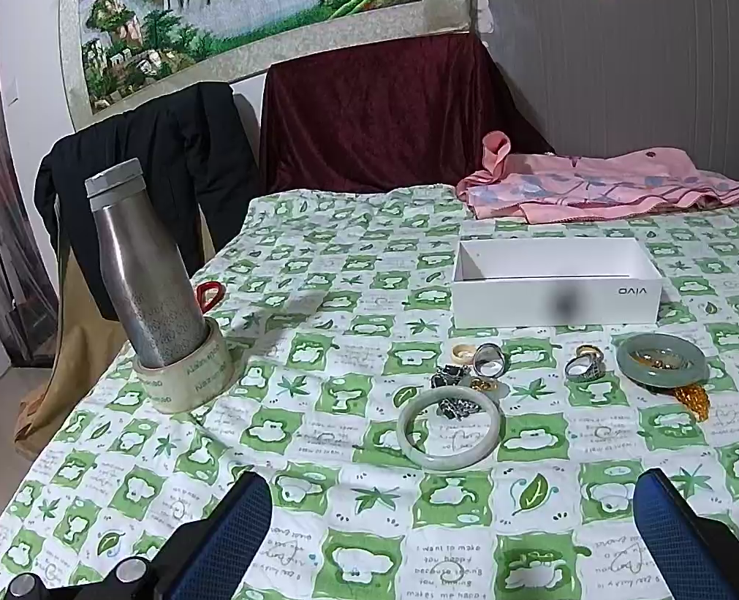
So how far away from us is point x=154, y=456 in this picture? I'd estimate 31.4 cm.
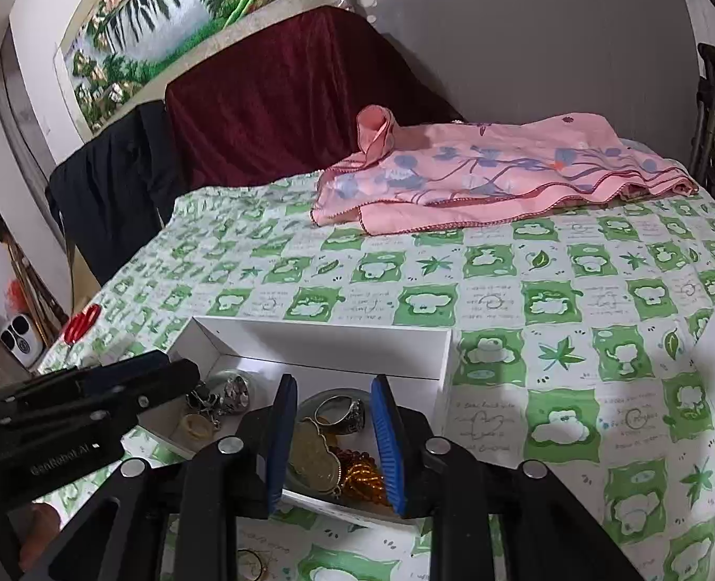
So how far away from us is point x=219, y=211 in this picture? I'd estimate 53.3 cm.
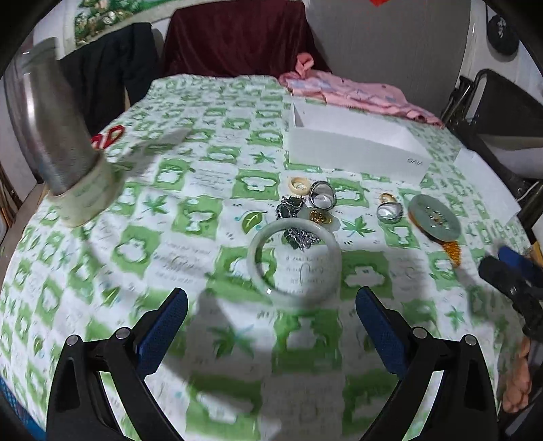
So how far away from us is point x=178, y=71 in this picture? I'd estimate 47.3 cm.
